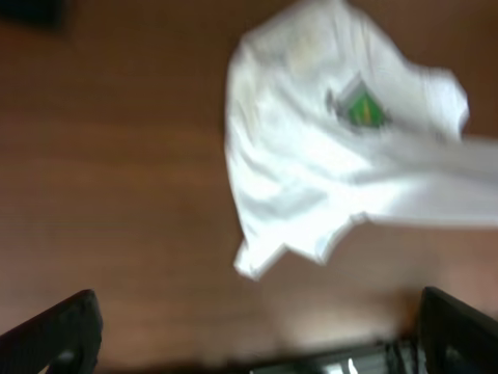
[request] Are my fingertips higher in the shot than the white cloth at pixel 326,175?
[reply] no
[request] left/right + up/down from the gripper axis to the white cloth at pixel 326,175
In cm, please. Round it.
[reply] right: 10cm, down: 14cm
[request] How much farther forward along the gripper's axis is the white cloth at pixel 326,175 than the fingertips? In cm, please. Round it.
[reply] roughly 40cm
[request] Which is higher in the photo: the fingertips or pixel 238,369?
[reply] the fingertips
